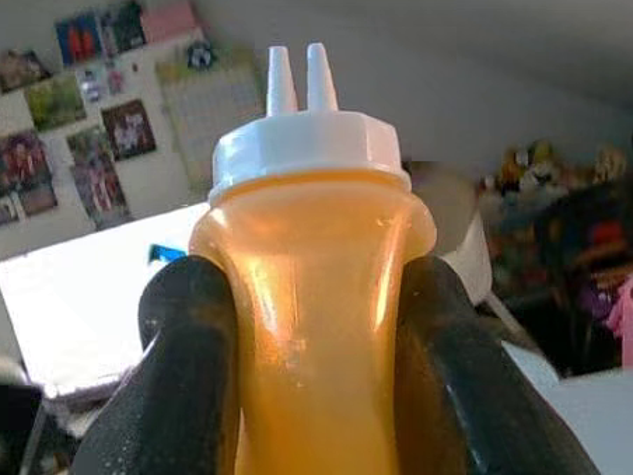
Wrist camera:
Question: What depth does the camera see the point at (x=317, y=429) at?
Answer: 8.0 cm

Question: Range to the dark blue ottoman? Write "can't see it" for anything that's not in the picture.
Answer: can't see it

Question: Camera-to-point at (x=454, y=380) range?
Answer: 6.8 cm

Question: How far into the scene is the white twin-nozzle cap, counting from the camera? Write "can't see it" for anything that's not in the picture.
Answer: 9.6 cm

